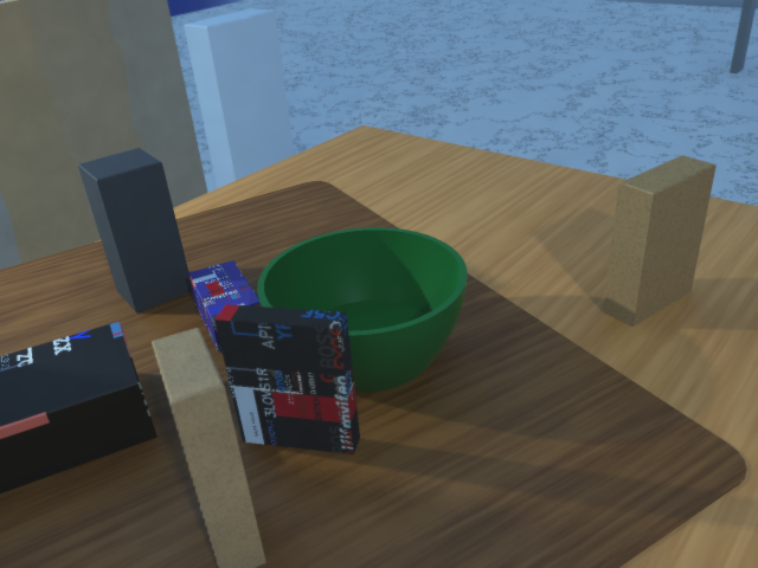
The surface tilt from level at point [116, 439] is 90 degrees.
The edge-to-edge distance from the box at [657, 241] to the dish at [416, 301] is 84 millimeters.
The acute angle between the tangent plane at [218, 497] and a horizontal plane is 90 degrees.
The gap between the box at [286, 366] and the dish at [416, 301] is 15 millimeters.
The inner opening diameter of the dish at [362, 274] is 104 millimeters.
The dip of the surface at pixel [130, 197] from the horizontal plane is 90 degrees.
